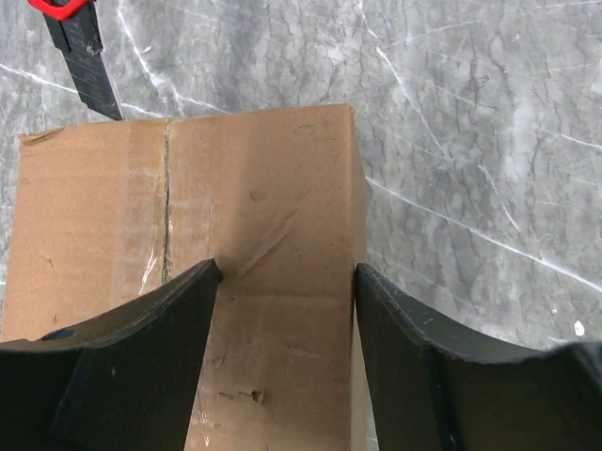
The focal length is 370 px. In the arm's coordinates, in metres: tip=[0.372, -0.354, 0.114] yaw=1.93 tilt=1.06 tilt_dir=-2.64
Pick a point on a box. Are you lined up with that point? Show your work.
Box: at (126, 202)
Going straight down, the gripper lands at: (285, 271)
Gap right in the image ≈ -0.070 m
Gap up in the image ≈ 0.030 m
Image right, in the arm's axes = (cos(yaw), sin(yaw)) = (cos(1.93), sin(1.93)) = (-0.352, 0.936)
Image up, in the arm's axes = (-sin(yaw), cos(yaw)) = (-0.936, -0.352)
Move = gap right * image right + gap up * image up = -0.070 * (-0.352, 0.936) + 0.030 * (-0.936, -0.352) = (-0.003, -0.076) m
Goal = tip + move = (0.372, -0.354) + (-0.003, -0.076) = (0.369, -0.430) m
Length of the move = sqrt((-0.003)^2 + (-0.076)^2) = 0.076 m
Lined up (within 0.02 m)? 0.076 >= 0.02, so no
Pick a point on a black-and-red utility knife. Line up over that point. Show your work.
Black-and-red utility knife: at (71, 21)
Going straight down, the gripper lands at: (285, 271)
Gap right in the image ≈ -0.078 m
Gap up in the image ≈ 0.097 m
Image right, in the arm's axes = (cos(yaw), sin(yaw)) = (cos(1.93), sin(1.93)) = (-0.352, 0.936)
Image up, in the arm's axes = (-sin(yaw), cos(yaw)) = (-0.936, -0.352)
Move = gap right * image right + gap up * image up = -0.078 * (-0.352, 0.936) + 0.097 * (-0.936, -0.352) = (-0.063, -0.107) m
Goal = tip + move = (0.372, -0.354) + (-0.063, -0.107) = (0.309, -0.461) m
Length of the move = sqrt((-0.063)^2 + (-0.107)^2) = 0.124 m
Already lined up (within 0.02 m)? 0.124 >= 0.02, so no
